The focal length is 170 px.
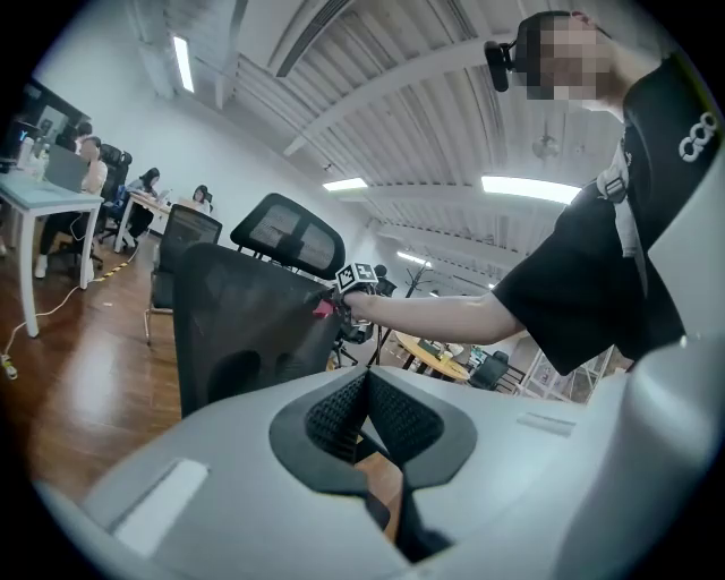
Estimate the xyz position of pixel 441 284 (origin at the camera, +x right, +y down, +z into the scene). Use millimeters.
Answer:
(2336, -46, 5075)

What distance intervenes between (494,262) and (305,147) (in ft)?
14.665

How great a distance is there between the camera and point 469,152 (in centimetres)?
150.5

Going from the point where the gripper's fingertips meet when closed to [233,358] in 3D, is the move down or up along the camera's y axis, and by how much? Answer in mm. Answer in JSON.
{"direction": "down", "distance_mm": 121}

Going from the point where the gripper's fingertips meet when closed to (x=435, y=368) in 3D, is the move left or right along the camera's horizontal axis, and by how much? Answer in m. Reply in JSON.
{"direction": "right", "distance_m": 0.626}

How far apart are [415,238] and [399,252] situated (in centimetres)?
102.4

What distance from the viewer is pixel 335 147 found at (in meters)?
2.583

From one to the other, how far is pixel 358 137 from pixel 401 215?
7.248 ft

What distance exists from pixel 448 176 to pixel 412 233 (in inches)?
86.76

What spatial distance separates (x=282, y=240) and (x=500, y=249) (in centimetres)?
383.3

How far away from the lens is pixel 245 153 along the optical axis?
8.073ft

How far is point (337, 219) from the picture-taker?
436.8 centimetres

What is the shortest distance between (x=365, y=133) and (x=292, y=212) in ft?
8.365

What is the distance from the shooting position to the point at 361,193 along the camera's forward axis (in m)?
3.584

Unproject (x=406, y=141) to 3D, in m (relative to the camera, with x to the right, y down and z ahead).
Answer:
(0.530, -1.930, 1.837)

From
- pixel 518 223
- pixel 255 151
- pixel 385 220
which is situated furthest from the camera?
pixel 385 220

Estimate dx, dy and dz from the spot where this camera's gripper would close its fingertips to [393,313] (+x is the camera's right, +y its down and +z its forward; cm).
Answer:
(5.0, 0.3, 24.6)

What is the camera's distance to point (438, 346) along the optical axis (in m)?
1.840

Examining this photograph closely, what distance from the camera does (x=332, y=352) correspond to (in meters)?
2.272

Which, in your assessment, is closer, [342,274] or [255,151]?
[342,274]

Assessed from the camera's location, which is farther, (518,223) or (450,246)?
(450,246)

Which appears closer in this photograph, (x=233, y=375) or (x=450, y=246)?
(x=233, y=375)

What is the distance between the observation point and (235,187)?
102.31 inches

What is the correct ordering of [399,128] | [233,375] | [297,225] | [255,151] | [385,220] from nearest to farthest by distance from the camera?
[233,375], [297,225], [399,128], [255,151], [385,220]

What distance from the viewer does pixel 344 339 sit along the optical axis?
2052 millimetres

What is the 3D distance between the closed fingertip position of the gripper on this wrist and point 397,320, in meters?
0.247

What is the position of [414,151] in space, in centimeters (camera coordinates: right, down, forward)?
(65.7, -186.0, 194.9)
